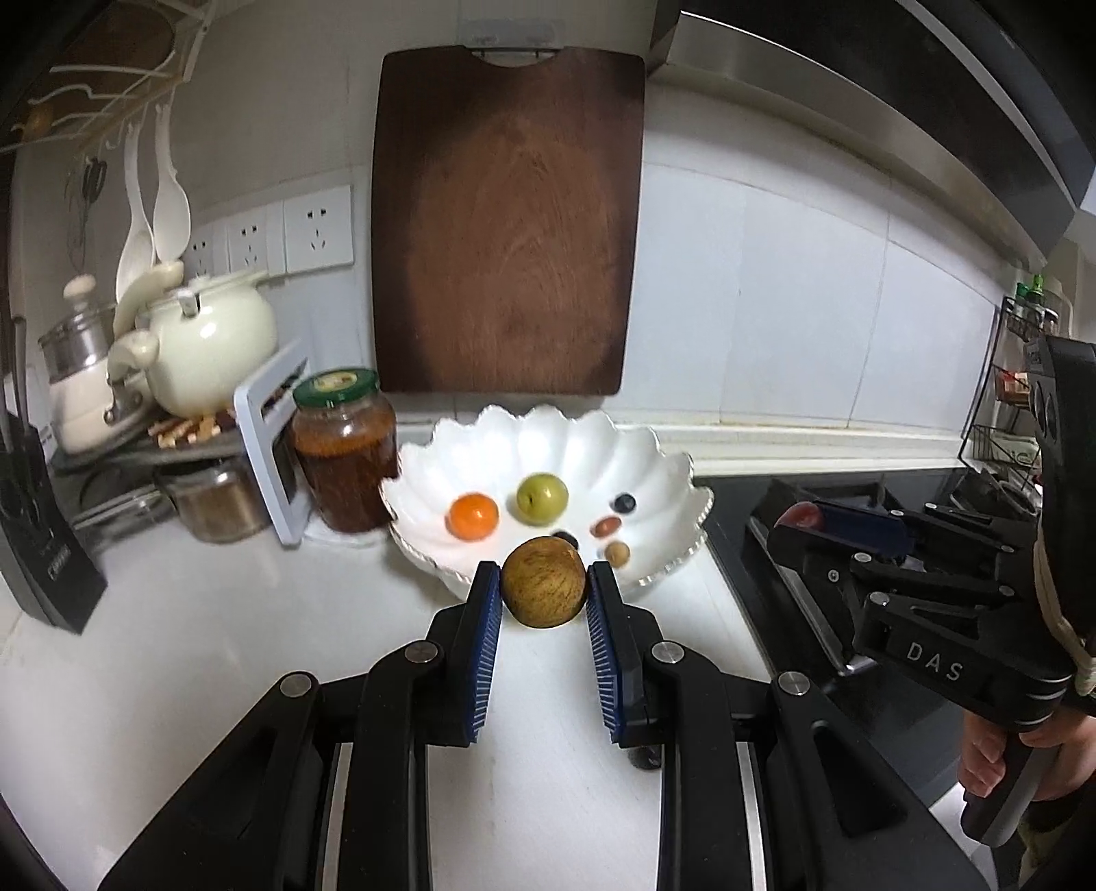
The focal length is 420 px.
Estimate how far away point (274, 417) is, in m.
0.319
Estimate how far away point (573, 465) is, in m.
0.477
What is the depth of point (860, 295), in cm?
43.4
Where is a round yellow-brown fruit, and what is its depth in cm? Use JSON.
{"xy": [545, 581], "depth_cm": 10.8}
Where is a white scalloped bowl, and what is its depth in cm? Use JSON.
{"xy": [658, 467], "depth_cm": 42.3}
